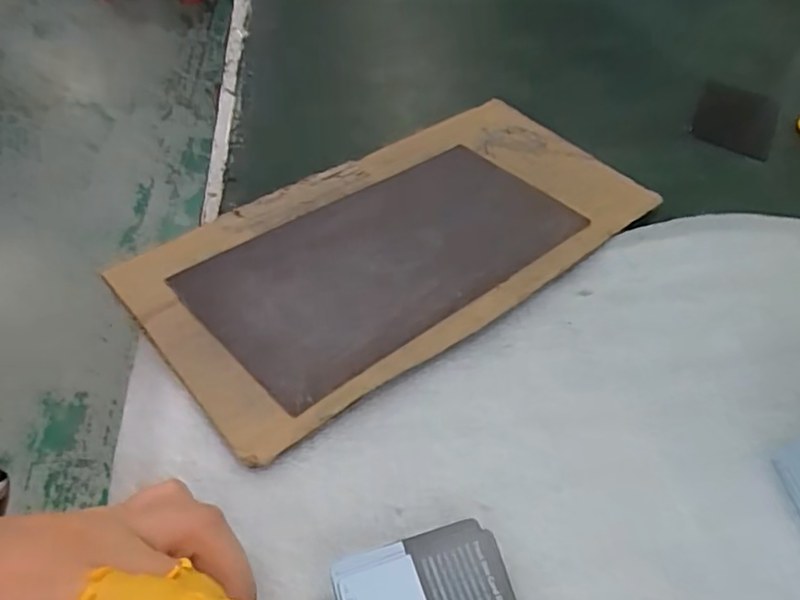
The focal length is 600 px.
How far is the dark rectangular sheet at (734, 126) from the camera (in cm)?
43.1
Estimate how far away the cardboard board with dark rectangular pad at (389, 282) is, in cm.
31.7
